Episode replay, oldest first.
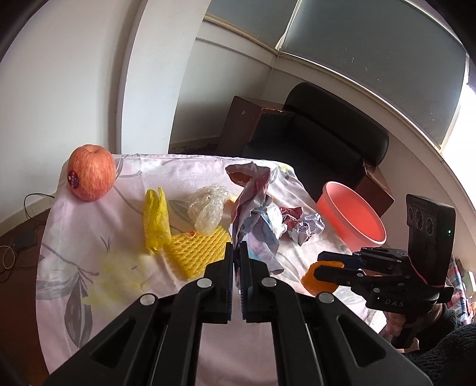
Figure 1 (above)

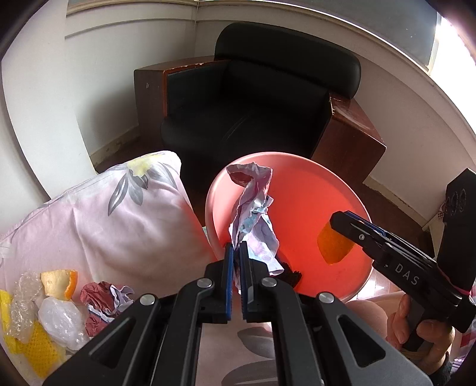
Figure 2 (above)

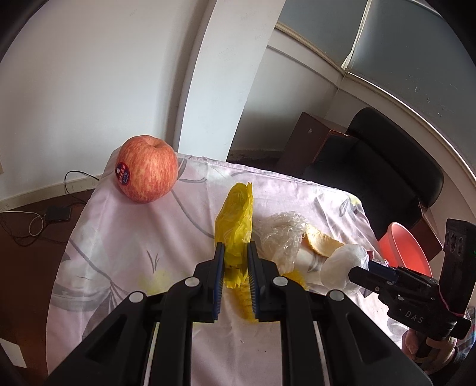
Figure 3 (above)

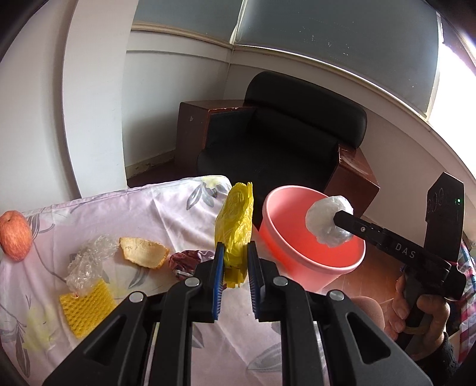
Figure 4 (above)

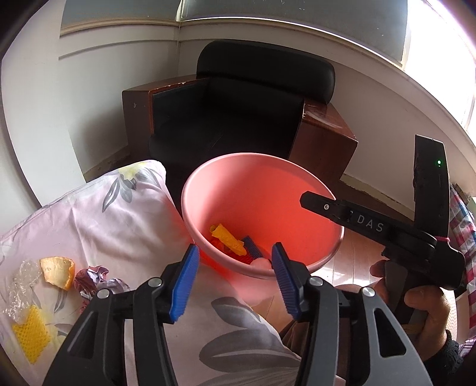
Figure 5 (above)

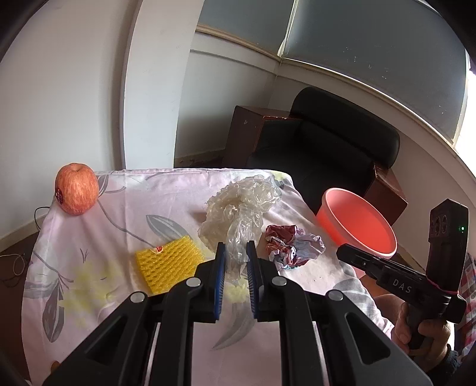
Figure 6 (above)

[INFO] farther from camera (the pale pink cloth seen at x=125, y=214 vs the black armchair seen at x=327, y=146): the black armchair
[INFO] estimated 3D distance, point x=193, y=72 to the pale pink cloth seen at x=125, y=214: 1.013 metres
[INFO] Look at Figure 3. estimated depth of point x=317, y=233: 0.258 metres
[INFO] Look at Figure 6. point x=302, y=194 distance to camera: 0.719 metres
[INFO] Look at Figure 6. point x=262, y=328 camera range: 0.172 metres
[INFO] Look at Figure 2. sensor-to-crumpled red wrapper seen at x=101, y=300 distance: 0.115 metres
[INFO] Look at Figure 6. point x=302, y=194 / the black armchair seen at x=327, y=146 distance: 0.528 metres
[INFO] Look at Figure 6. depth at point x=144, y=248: 0.217 metres
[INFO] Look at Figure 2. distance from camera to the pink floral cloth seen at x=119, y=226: 0.189 metres
